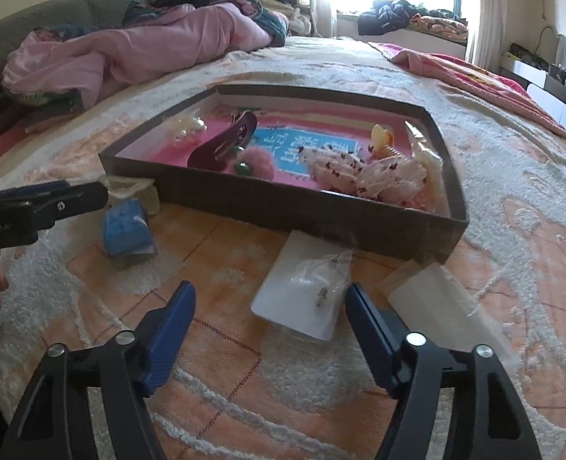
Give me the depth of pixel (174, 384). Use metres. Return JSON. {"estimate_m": 0.096}
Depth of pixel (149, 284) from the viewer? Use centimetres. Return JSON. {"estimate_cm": 13.9}
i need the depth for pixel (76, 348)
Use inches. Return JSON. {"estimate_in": 4.0}
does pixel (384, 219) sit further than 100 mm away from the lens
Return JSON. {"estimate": true}
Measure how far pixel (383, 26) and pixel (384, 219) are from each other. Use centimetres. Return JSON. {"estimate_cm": 277.1}
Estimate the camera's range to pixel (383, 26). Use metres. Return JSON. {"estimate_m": 1.820}
